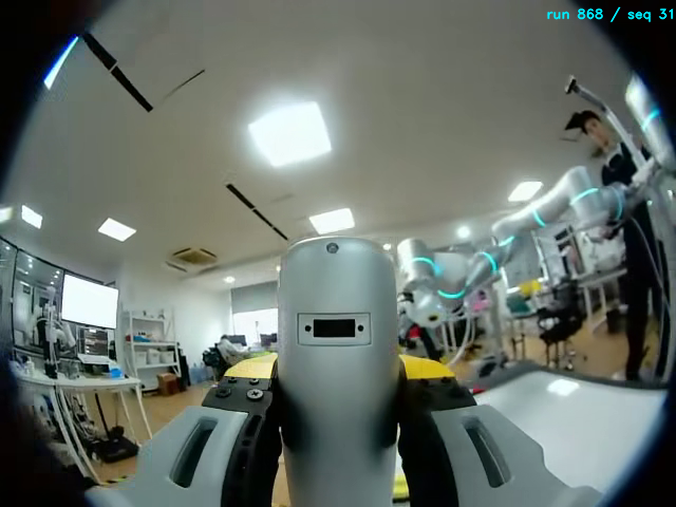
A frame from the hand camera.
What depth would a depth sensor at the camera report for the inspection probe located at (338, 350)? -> It's 7 cm away.
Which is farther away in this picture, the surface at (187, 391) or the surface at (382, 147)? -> The surface at (187, 391) is further.
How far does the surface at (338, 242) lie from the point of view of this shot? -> The surface at (338, 242) sits about 8 cm away.
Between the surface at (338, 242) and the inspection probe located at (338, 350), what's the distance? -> Close to 4 cm.
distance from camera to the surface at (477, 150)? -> Approximately 214 cm.
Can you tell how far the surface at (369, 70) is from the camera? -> Close to 121 cm.
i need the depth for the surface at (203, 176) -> 190 cm or so.
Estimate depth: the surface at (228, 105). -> I'd estimate 125 cm.
